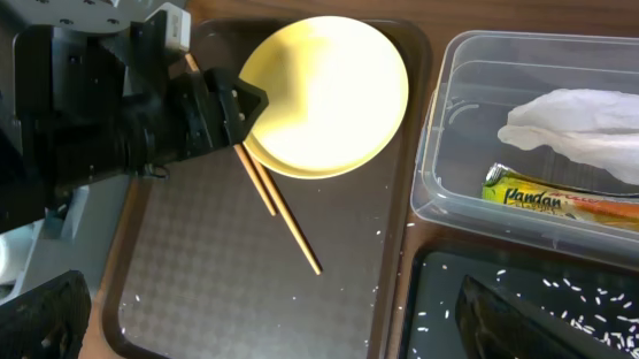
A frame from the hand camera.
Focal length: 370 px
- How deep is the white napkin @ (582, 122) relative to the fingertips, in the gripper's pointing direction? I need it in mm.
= 216
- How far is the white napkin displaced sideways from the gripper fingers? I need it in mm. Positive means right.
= 252
